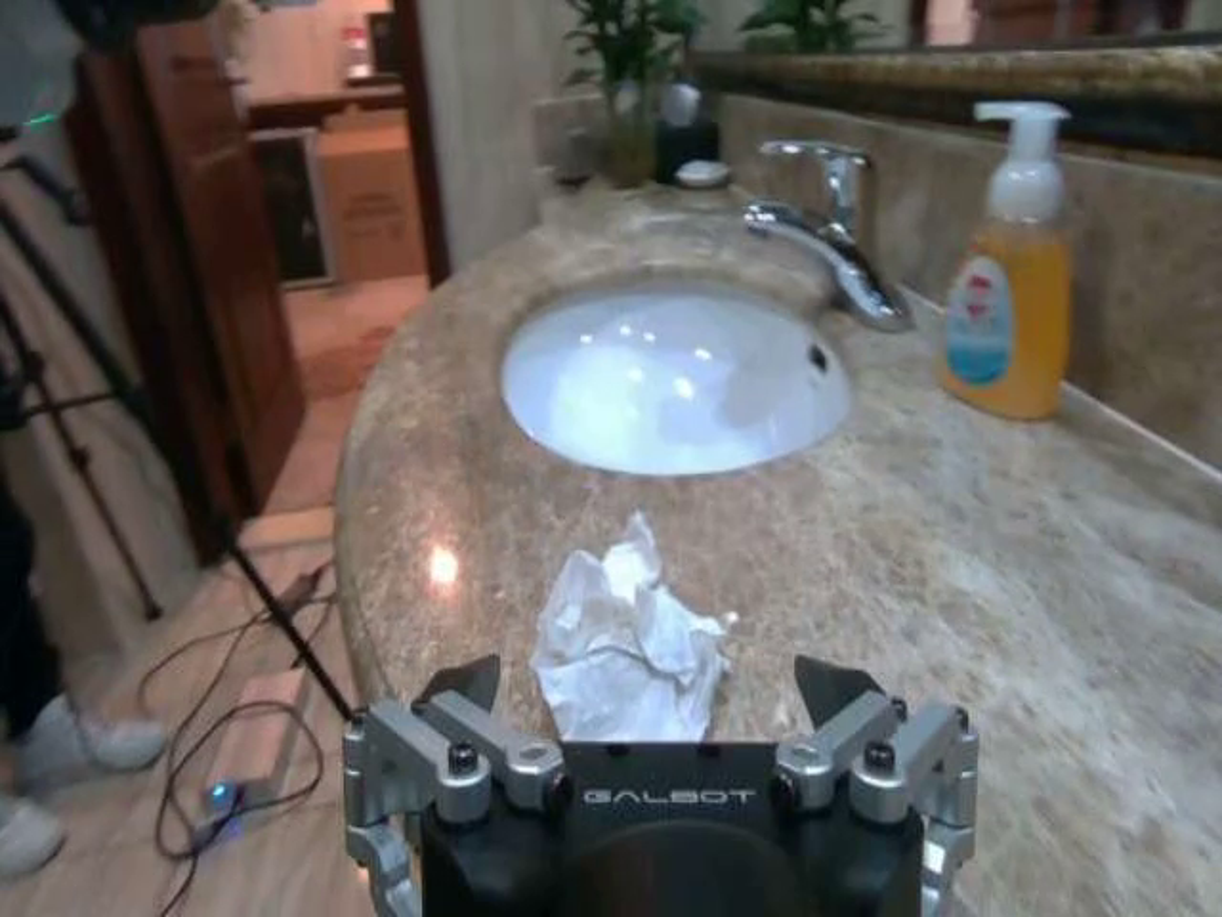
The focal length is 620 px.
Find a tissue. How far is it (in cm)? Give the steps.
Location: (625, 663)
Edge pixels: (542, 619), (720, 640)
Span in the image = √((720 − 542)² + (640 − 619)²) = 179 px
Physical span ≈ 8.7 cm
Distance from the camera = focal length × physical span ÷ span in the image = 620 × 8.7 ÷ 179 = 30.1 cm
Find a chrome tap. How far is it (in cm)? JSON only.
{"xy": [837, 237], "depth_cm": 61.7}
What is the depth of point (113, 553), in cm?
151.8
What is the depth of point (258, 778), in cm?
123.4
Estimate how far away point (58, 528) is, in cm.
139.5
